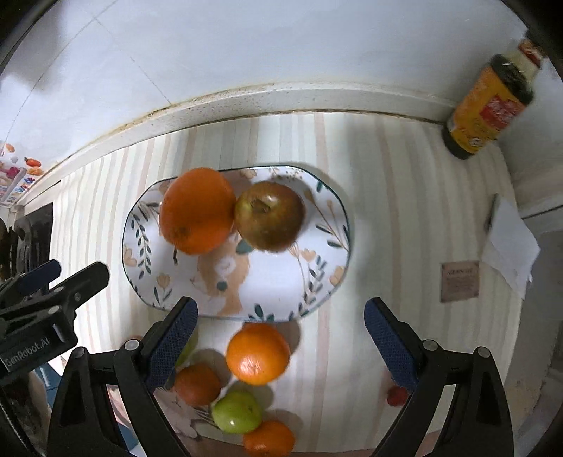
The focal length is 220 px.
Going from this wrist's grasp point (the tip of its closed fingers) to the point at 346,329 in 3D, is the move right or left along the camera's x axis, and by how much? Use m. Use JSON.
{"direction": "right", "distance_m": 0.071}

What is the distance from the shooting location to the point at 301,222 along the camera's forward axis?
7.23 inches

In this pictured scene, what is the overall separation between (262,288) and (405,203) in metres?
0.189

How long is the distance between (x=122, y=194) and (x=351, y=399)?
0.438 metres

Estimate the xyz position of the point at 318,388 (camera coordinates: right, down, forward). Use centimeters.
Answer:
(4.4, 17.4, 20.9)

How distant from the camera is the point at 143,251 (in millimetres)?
246

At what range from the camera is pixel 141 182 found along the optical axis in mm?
275

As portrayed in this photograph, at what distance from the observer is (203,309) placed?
8.41 inches

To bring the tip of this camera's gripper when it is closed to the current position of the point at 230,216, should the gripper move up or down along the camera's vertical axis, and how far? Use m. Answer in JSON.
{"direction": "up", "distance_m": 0.057}

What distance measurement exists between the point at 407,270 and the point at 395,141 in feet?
0.531

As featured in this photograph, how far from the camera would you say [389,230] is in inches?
8.74

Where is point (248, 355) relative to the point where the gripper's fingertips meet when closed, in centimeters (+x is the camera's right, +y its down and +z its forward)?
(-3.0, 6.9, 4.8)

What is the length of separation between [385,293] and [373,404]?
0.484ft

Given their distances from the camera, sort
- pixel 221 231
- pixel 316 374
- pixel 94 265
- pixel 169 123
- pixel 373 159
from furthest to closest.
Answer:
1. pixel 169 123
2. pixel 373 159
3. pixel 316 374
4. pixel 221 231
5. pixel 94 265

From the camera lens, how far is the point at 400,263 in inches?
8.49

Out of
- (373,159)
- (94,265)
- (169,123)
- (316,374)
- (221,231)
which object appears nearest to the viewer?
(94,265)

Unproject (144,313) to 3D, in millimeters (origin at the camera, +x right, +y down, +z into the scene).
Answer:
(-188, 103, 248)

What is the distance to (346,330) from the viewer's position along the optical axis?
0.704 ft

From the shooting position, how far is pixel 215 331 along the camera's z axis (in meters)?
0.232

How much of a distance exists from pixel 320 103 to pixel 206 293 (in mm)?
271

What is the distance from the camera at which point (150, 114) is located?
242 mm

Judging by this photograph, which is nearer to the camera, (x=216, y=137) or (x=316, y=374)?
(x=316, y=374)

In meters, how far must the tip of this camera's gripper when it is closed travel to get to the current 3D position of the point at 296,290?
0.089

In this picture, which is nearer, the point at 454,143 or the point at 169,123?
the point at 454,143

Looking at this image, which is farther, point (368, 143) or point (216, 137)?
point (216, 137)

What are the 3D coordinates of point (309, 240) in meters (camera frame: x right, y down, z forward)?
(0.030, 0.002, 0.224)

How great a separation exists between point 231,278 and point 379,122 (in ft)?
0.893
